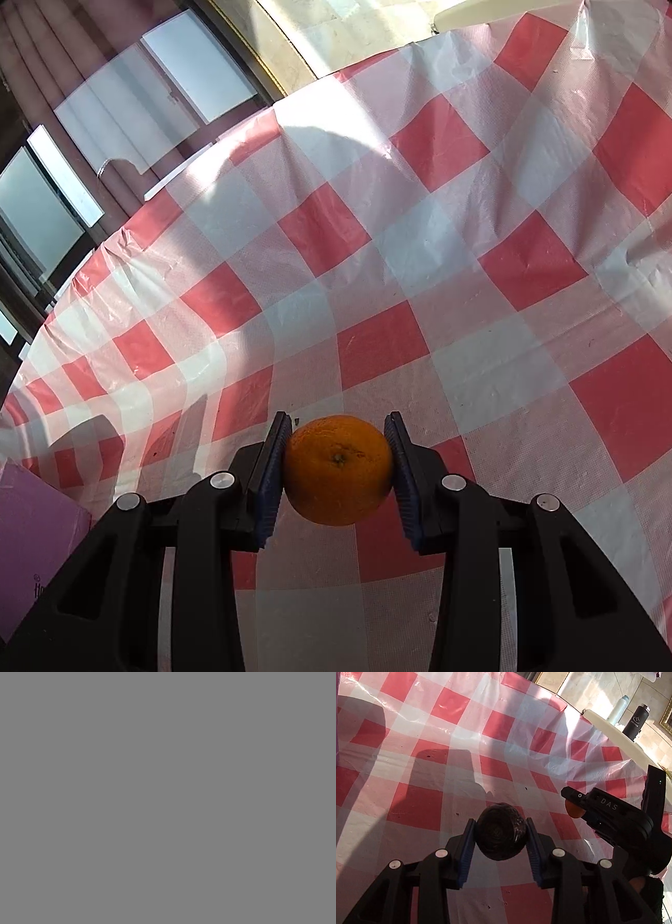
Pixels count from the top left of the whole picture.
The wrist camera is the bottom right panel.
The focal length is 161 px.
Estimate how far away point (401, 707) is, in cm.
21.4
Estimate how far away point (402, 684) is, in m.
0.192
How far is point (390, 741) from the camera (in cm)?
20.1
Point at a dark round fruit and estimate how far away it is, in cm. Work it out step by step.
Position in the image: (501, 831)
Edge pixels: (481, 812), (520, 852)
Size in the image = √((520 - 481)² + (852 - 812)²) = 56 px
Real size ≈ 3.9 cm
Distance from the camera = focal length × real size / size in the image = 161 × 3.9 / 56 = 11.2 cm
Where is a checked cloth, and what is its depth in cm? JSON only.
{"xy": [439, 742], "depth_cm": 25.7}
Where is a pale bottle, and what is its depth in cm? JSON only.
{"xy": [618, 710], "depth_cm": 49.9}
